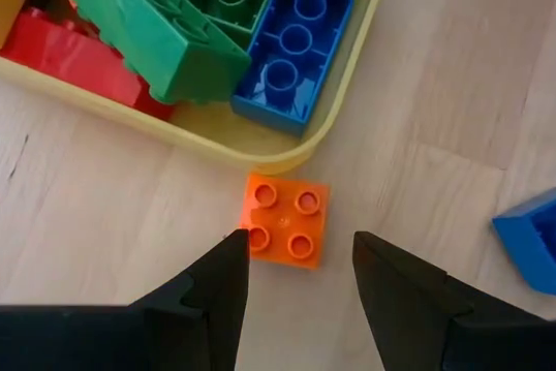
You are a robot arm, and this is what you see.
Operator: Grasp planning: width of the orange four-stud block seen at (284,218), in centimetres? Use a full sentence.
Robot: The estimated width of the orange four-stud block seen at (284,218) is 3.0 cm.
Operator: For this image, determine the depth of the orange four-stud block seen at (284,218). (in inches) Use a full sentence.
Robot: The camera sees the orange four-stud block seen at (284,218) at a depth of 4.8 in.
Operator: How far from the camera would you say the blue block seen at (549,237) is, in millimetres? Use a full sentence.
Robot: Relative to the camera, the blue block seen at (549,237) sits at a depth of 124 mm.
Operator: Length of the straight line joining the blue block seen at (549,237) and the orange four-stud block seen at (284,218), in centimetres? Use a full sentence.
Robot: The real-world distance between the blue block seen at (549,237) and the orange four-stud block seen at (284,218) is approximately 10.0 cm.
